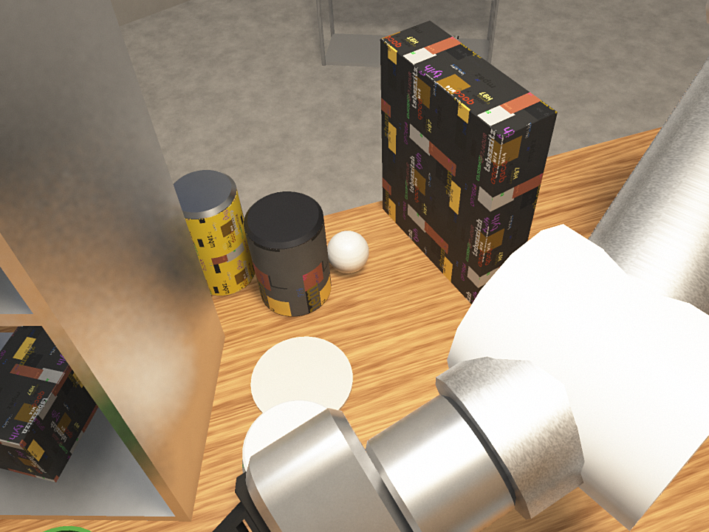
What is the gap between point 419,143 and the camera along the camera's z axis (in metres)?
0.613

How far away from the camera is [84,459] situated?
0.561 metres

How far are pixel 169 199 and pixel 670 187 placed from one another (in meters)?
0.336

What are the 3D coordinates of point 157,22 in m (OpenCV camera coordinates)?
(-0.835, -1.032, 2.772)

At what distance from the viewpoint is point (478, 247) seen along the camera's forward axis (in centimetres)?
59.8

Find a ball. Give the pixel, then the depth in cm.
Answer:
(348, 252), 66.4 cm

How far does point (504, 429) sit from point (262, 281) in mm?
390

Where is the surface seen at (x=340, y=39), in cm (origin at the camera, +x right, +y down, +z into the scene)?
(-5.4, -89.9, 259.5)

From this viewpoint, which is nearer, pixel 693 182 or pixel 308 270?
pixel 693 182

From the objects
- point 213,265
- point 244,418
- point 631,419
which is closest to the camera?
point 631,419

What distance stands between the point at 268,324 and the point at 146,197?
0.811ft

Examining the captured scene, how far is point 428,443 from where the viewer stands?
0.287 m

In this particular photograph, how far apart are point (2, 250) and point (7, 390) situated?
295 millimetres

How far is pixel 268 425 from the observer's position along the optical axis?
47.1cm

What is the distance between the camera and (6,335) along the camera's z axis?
0.650 meters

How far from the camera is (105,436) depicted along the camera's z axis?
57.4cm

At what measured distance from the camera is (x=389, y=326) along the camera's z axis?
25.54 inches

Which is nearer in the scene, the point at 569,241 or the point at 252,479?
the point at 252,479
